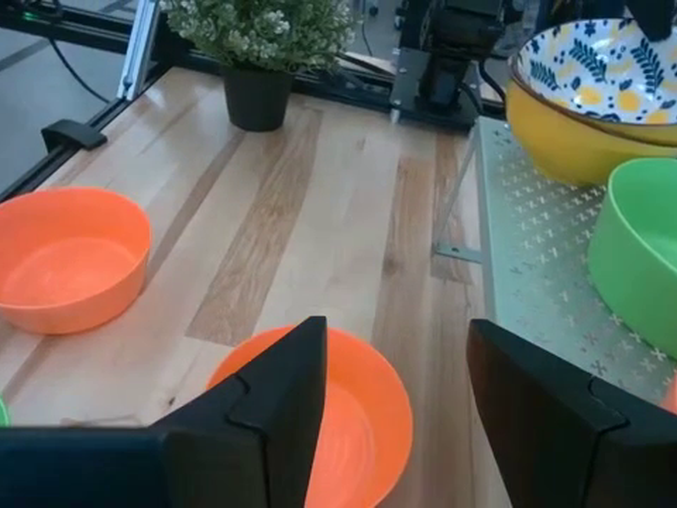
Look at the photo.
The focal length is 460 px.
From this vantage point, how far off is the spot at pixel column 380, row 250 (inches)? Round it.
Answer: 17 inches
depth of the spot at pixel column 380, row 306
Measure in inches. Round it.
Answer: 15 inches
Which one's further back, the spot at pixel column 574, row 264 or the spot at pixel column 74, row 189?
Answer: the spot at pixel column 74, row 189
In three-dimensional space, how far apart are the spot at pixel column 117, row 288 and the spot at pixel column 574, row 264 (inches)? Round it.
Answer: 11 inches
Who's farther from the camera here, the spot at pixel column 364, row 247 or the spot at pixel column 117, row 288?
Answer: the spot at pixel column 364, row 247
